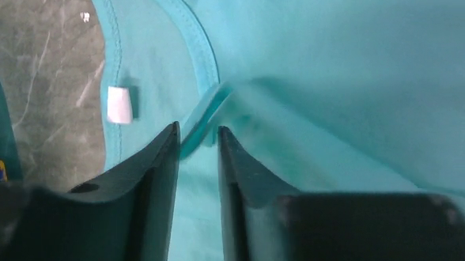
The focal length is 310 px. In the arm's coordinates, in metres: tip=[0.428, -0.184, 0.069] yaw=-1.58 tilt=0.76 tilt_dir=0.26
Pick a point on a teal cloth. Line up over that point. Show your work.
Teal cloth: pixel (296, 25)
Spot straight below the gripper: (217, 114)
Offset right in the picture: about 0.044 m
Offset up in the picture: about 0.053 m
Picture right, in the arm's axes = (cos(yaw), sin(yaw)) = (cos(-1.58), sin(-1.58)) = (-0.009, -1.000)
Picture up, in the arm's axes = (-sin(yaw), cos(yaw)) = (1.000, -0.009)
Move = offset right * picture right + offset up * picture up = 0.044 * (-0.009, -1.000) + 0.053 * (1.000, -0.009) = (0.053, -0.044) m
New position = tip + move = (0.428, -0.184) + (0.053, -0.044) = (0.481, -0.228) m
Length of the move = sqrt(0.053^2 + (-0.044)^2) = 0.069 m
Lined up before moving (within 0.02 m)? 0.069 >= 0.02, so no
